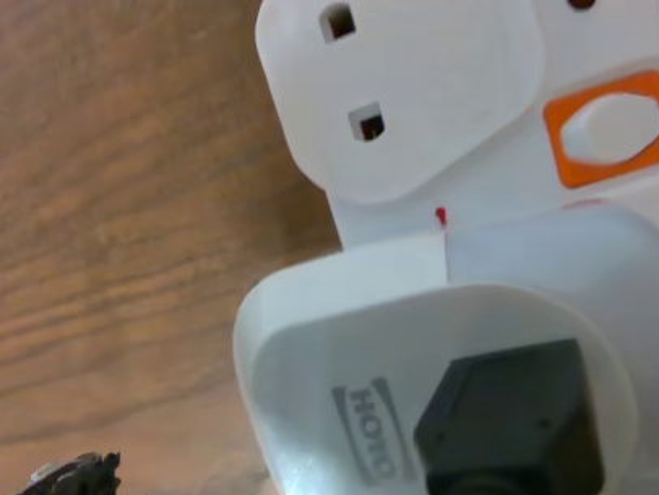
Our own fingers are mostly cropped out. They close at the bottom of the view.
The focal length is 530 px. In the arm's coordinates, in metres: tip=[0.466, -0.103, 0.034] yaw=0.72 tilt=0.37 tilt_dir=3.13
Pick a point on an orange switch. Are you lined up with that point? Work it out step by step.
Orange switch: pixel (615, 132)
Going straight down, the gripper lands at: (357, 483)
Offset right in the image ~ 0.041 m
Offset up in the image ~ 0.061 m
Image right, in the arm's axes = (cos(yaw), sin(yaw)) = (cos(0.72), sin(0.72)) = (0.752, 0.659)
Image up, in the arm's axes = (-sin(yaw), cos(yaw)) = (-0.659, 0.752)
Move = offset right * image right + offset up * image up = 0.041 * (0.752, 0.659) + 0.061 * (-0.659, 0.752) = (-0.009, 0.073) m
New position = tip + move = (0.466, -0.103) + (-0.009, 0.073) = (0.457, -0.030) m
Length of the move = sqrt((-0.009)**2 + 0.073**2) = 0.074 m
Lined up (within 0.02 m)? 0.074 >= 0.02, so no
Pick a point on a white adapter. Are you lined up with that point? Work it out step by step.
White adapter: pixel (331, 365)
Going straight down, the gripper lands at: (357, 483)
Offset right in the image ~ 0.001 m
Offset up in the image ~ 0.027 m
Image right, in the arm's axes = (cos(yaw), sin(yaw)) = (cos(0.72), sin(0.72)) = (0.752, 0.659)
Image up, in the arm's axes = (-sin(yaw), cos(yaw)) = (-0.659, 0.752)
Move = offset right * image right + offset up * image up = 0.001 * (0.752, 0.659) + 0.027 * (-0.659, 0.752) = (-0.017, 0.021) m
New position = tip + move = (0.466, -0.103) + (-0.017, 0.021) = (0.449, -0.082) m
Length of the move = sqrt((-0.017)**2 + 0.021**2) = 0.027 m
Lined up (within 0.02 m)? 0.027 >= 0.02, so no
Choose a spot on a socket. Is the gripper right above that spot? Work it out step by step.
Socket: pixel (607, 65)
Going straight down, the gripper lands at: (357, 483)
Offset right in the image ~ 0.038 m
Offset up in the image ~ 0.073 m
Image right, in the arm's axes = (cos(yaw), sin(yaw)) = (cos(0.72), sin(0.72)) = (0.752, 0.659)
Image up, in the arm's axes = (-sin(yaw), cos(yaw)) = (-0.659, 0.752)
Move = offset right * image right + offset up * image up = 0.038 * (0.752, 0.659) + 0.073 * (-0.659, 0.752) = (-0.020, 0.080) m
New position = tip + move = (0.466, -0.103) + (-0.020, 0.080) = (0.446, -0.023) m
Length of the move = sqrt((-0.020)**2 + 0.080**2) = 0.082 m
Lined up (within 0.02 m)? 0.082 >= 0.02, so no
